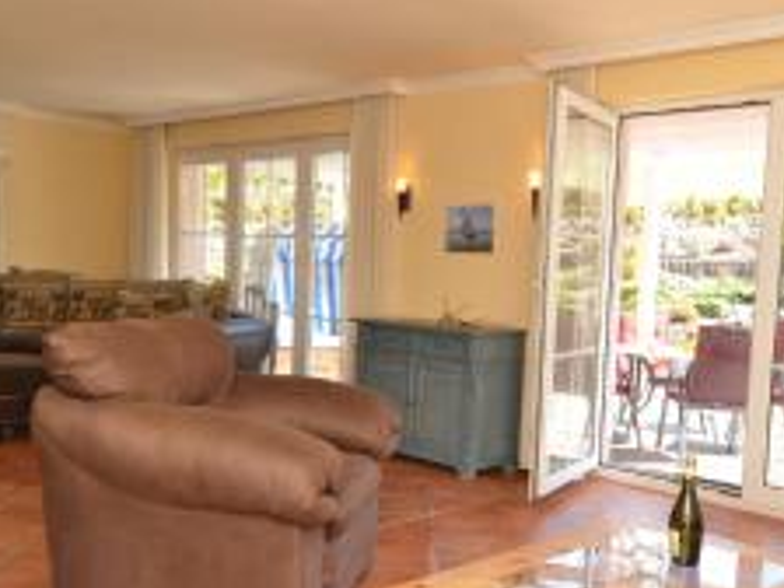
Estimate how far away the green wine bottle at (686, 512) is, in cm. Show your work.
Edge pixels: (689, 456), (689, 568)
Real size: about 27.6 cm
Size in the image = 568 - 456 = 112 px
Focal length: about 900 px
Depth = focal length * real size / size in the image = 900 * 27.6 / 112 = 221.8 cm
